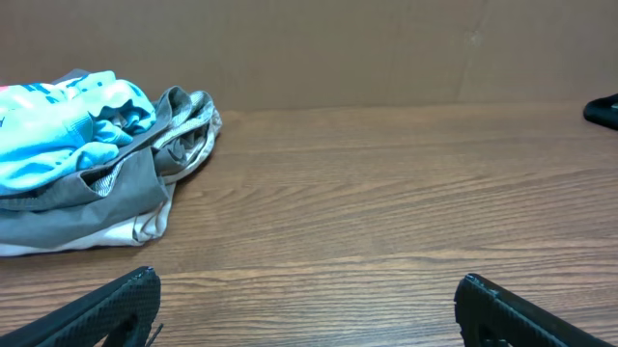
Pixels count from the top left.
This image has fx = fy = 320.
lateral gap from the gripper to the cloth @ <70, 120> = 21.8 cm left.
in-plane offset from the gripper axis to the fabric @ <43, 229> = 22.3 cm left, 8.4 cm down.
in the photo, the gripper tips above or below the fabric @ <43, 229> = Below.
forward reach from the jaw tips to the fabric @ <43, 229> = 14.2 cm.
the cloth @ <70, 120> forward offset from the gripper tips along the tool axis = 20.5 cm.
